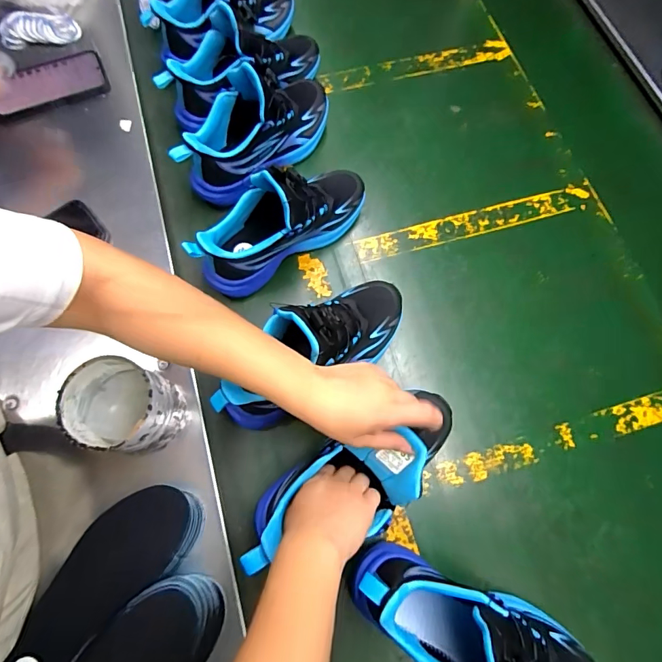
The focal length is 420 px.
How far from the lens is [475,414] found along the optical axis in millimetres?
521

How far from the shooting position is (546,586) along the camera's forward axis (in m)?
0.474

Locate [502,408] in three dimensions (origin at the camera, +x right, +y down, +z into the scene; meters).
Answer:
(0.205, 0.091, 0.525)

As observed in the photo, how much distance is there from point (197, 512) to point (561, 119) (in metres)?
0.821

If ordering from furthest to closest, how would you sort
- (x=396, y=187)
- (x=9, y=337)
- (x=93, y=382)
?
(x=396, y=187)
(x=9, y=337)
(x=93, y=382)

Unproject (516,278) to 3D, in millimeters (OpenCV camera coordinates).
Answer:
(247, -72, 572)

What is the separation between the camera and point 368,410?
0.351 m

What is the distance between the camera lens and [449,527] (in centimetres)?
49.5

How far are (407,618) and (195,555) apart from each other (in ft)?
0.747

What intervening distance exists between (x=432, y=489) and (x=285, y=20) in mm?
719

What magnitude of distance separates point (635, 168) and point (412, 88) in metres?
0.371

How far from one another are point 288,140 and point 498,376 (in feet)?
1.354

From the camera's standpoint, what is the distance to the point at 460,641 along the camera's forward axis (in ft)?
1.408

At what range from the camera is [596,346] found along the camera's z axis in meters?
0.554

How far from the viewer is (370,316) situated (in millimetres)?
492

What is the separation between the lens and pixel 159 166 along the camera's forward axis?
0.596 metres

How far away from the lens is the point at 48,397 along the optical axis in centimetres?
48.6

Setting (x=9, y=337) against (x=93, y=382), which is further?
(x=9, y=337)

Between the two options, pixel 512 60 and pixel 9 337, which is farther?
pixel 512 60

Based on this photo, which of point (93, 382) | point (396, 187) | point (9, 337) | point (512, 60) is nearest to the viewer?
point (93, 382)

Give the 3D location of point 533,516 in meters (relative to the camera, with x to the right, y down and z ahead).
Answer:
(0.225, 0.205, 0.498)

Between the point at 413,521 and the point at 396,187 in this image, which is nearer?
the point at 413,521

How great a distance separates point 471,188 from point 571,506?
1.392 feet
